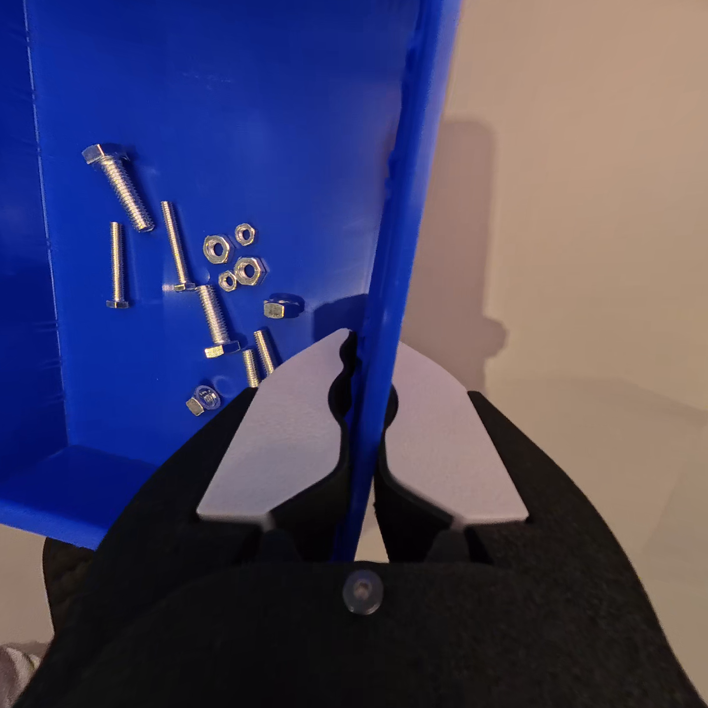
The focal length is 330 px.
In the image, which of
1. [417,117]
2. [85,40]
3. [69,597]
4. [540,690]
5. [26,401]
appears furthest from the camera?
[69,597]

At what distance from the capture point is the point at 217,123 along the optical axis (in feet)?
0.53

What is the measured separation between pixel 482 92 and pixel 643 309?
12.0 centimetres

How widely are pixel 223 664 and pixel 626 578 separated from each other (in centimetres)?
6.2

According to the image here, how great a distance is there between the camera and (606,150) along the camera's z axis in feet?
0.45

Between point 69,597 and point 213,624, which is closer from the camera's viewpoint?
point 213,624

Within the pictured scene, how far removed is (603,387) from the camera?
16.0cm

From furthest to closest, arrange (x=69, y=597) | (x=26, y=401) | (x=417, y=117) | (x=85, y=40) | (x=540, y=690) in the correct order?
(x=69, y=597) → (x=26, y=401) → (x=85, y=40) → (x=417, y=117) → (x=540, y=690)

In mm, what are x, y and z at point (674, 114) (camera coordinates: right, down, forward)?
(129, -96, 130)

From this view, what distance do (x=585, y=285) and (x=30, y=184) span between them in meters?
0.28

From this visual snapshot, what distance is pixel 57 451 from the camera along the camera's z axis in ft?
0.70

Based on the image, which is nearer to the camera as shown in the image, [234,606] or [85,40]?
[234,606]

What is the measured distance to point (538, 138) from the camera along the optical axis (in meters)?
0.14

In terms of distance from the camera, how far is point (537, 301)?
15.6cm

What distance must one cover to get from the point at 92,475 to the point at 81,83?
208 millimetres

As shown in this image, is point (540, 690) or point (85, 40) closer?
point (540, 690)

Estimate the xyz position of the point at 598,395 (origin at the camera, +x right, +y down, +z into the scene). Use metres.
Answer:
(0.124, 0.021, 0.162)

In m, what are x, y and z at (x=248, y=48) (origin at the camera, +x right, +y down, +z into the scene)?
(-0.046, -0.134, 0.152)

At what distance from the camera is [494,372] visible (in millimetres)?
169

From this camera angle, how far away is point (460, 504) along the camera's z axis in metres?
0.06

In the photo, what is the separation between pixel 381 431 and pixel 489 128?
14.1 centimetres

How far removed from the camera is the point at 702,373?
0.493ft

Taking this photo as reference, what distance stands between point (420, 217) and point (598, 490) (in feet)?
0.61
